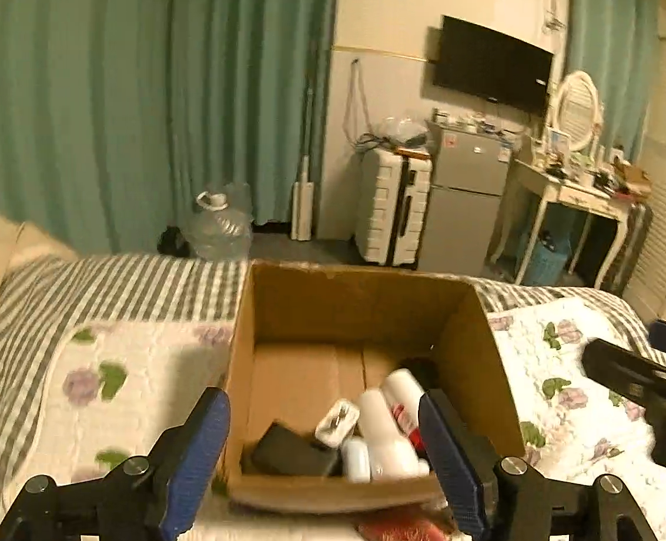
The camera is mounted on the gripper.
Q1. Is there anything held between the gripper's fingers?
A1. no, nothing appears to be held

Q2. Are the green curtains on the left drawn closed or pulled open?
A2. drawn closed

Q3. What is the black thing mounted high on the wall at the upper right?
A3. a flat-screen TV

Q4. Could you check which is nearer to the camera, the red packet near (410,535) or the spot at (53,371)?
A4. red packet near (410,535)

